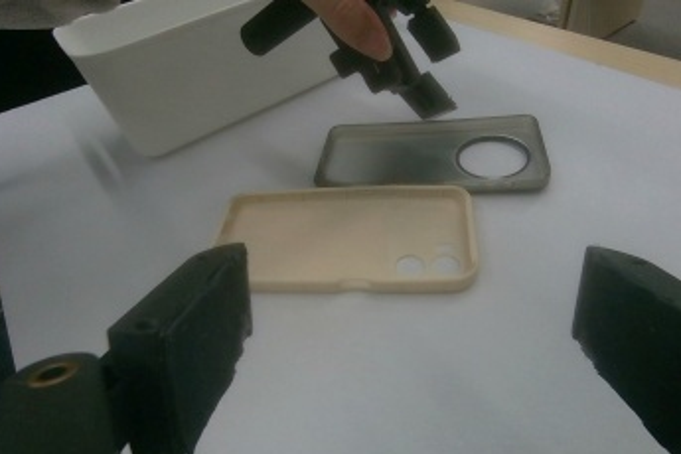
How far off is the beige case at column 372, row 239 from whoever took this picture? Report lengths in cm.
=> Close to 27.3 centimetres.
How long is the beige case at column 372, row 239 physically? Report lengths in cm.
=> It's about 16.8 centimetres long.
